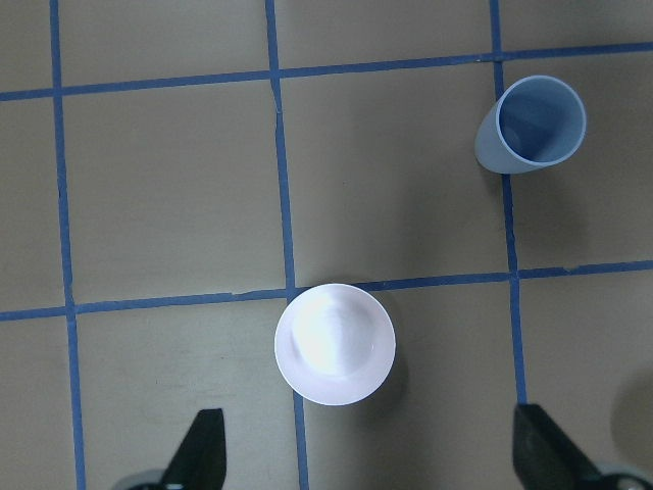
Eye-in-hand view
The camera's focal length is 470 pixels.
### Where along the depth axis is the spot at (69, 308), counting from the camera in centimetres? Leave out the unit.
51.3

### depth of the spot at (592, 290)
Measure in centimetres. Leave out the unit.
50.7

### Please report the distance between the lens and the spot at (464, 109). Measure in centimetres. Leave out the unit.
51.3

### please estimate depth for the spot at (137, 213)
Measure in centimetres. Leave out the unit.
51.4

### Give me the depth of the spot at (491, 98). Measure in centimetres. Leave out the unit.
51.4

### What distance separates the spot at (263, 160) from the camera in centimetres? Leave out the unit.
51.4

